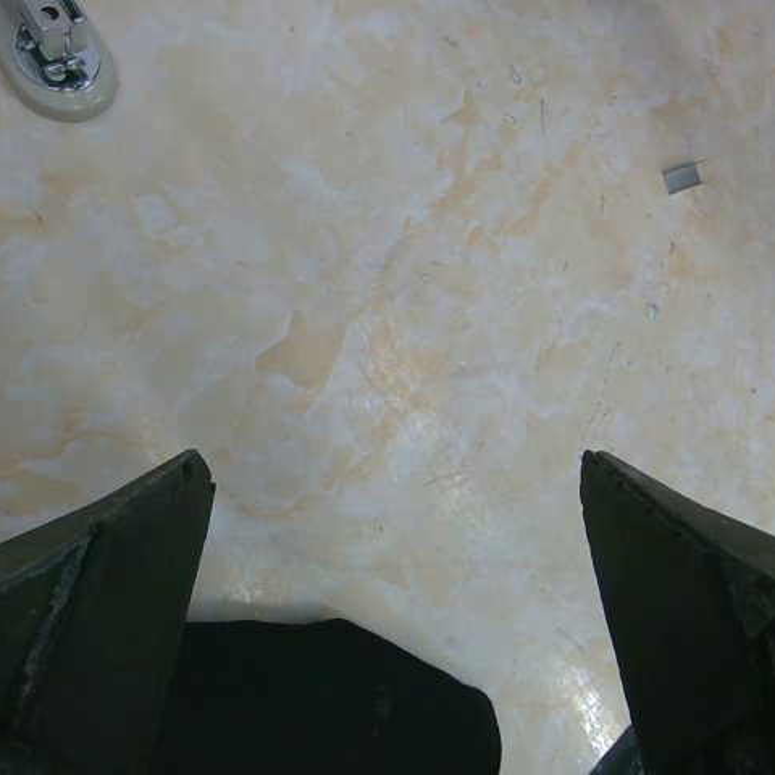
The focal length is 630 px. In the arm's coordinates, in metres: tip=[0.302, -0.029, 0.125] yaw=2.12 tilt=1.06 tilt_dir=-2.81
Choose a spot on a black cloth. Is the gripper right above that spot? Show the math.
Black cloth: at (322, 698)
Spot straight below the gripper: (298, 476)
Offset right in the picture ≈ 0.009 m
Offset up in the picture ≈ -0.084 m
Picture right, in the arm's axes = (cos(yaw), sin(yaw)) = (cos(2.12), sin(2.12)) = (-0.522, 0.853)
Picture up, in the arm's axes = (-sin(yaw), cos(yaw)) = (-0.853, -0.522)
Move = offset right · picture right + offset up · picture up = 0.009 · (-0.522, 0.853) + (-0.084) · (-0.853, -0.522) = (0.067, 0.052) m
Target = tip + move = (0.302, -0.029) + (0.067, 0.052) = (0.369, 0.023) m
Length of the move = √(0.067² + 0.052²) = 0.085 m
Lined up (within 0.02 m)? 0.085 ≥ 0.02, so no
